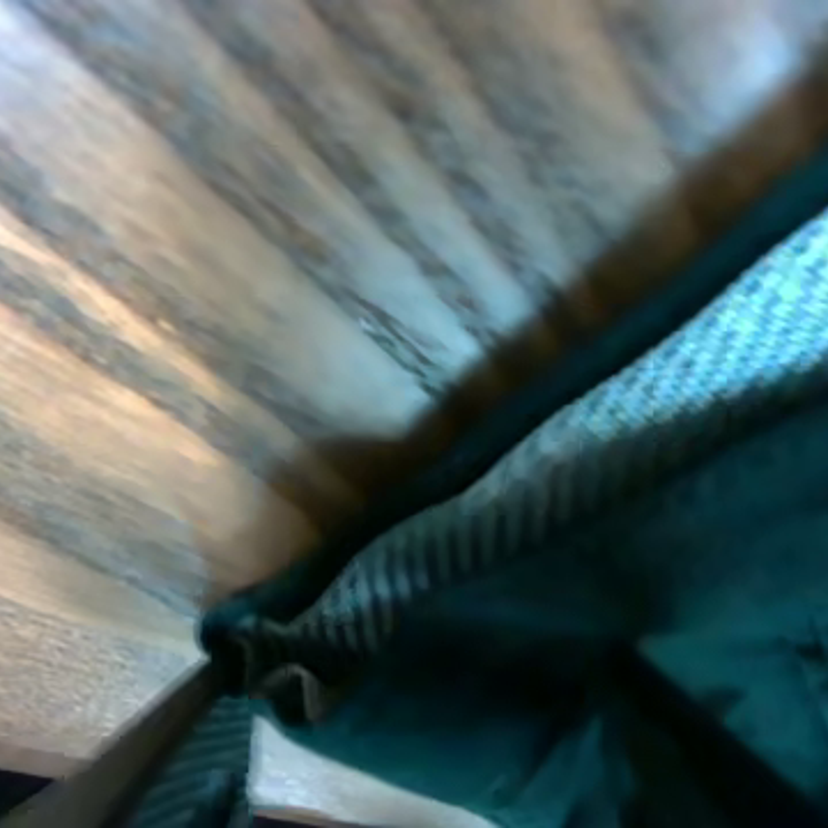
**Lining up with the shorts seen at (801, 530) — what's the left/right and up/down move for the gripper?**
Right 4.0 cm, up 2.6 cm.

